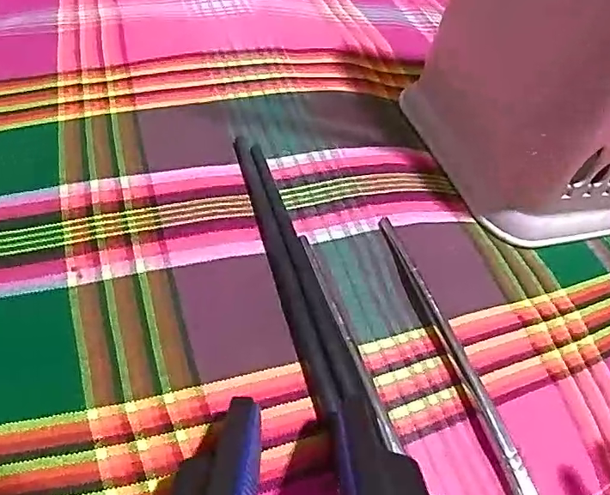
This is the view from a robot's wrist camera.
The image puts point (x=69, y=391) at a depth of 12.0 cm.
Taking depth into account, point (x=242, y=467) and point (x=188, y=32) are 20.3 cm apart.
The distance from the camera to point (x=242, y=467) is 9.3 cm.
